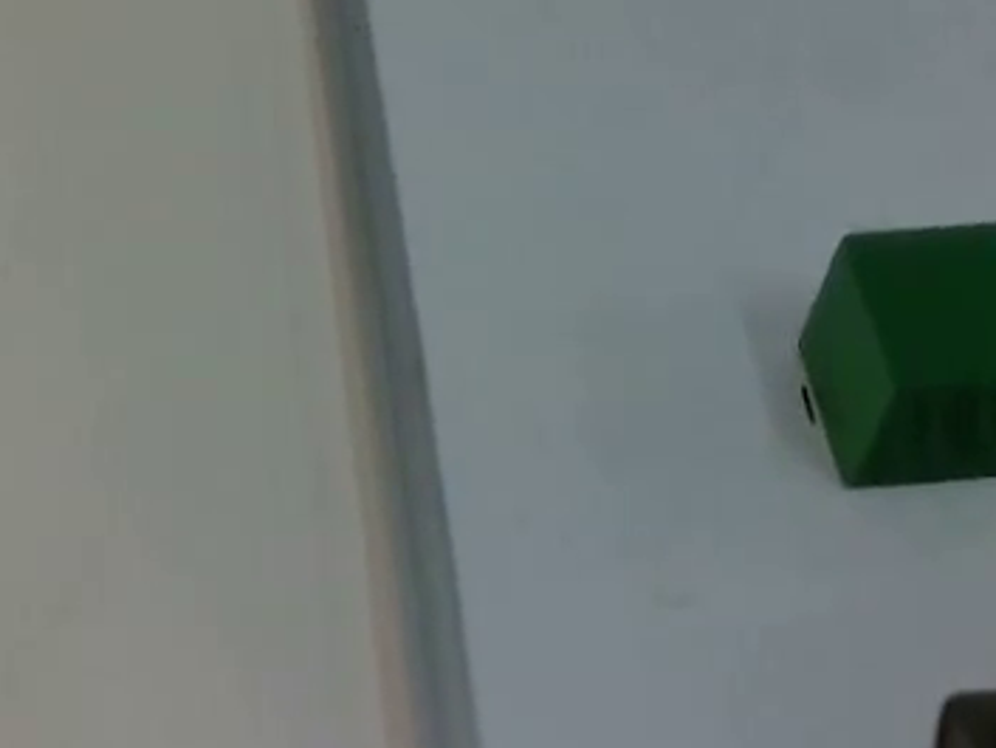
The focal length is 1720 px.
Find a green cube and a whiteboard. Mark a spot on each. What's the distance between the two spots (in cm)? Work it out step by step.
Green cube: at (940, 359), depth ≈ 42.9 cm
Whiteboard: at (639, 86), depth ≈ 56.1 cm
Gap across the image ≈ 10.4 cm
Depth gap = 56.1 - 42.9 = 13.2 cm
Total distance = √(gap across the image² + depth gap²) = √(10.4² + 13.2²) = 16.8 cm
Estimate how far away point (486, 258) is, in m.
0.513
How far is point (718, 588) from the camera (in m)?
0.449
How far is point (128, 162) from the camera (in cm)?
53.0
